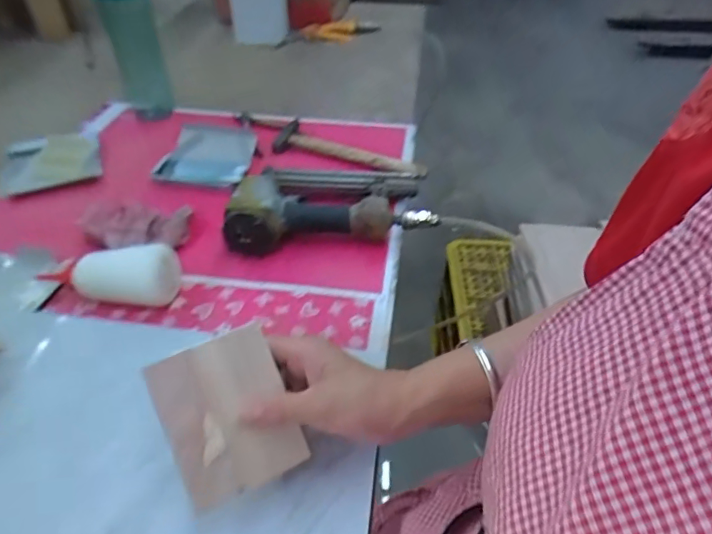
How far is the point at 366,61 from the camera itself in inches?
48.33

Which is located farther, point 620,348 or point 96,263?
point 96,263

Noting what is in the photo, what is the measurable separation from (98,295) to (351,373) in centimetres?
32.0

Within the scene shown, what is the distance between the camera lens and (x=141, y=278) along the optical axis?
1.700ft

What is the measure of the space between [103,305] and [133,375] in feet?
0.40

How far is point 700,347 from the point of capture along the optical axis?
165 millimetres

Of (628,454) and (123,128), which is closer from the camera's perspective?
(628,454)

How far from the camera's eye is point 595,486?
16.6cm

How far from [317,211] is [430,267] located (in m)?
0.82

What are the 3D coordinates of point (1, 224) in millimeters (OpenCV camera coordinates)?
(-484, -58, 672)

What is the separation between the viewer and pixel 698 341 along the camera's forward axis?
0.546 ft

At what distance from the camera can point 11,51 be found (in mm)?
1073

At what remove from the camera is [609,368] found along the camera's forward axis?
192 mm

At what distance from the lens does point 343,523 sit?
0.35 m

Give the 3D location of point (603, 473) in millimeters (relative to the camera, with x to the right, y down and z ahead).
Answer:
(84, 70, 166)

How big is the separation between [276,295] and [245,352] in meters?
0.18

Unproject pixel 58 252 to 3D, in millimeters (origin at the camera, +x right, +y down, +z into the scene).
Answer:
(-436, -21, 719)

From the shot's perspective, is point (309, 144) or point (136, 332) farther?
point (309, 144)

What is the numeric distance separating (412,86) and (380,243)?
0.92 m

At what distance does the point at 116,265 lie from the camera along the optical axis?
51.6 centimetres

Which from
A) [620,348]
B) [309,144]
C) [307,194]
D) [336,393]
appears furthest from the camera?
[309,144]

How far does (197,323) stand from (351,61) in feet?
2.92

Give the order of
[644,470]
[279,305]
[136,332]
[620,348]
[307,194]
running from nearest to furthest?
1. [644,470]
2. [620,348]
3. [136,332]
4. [279,305]
5. [307,194]
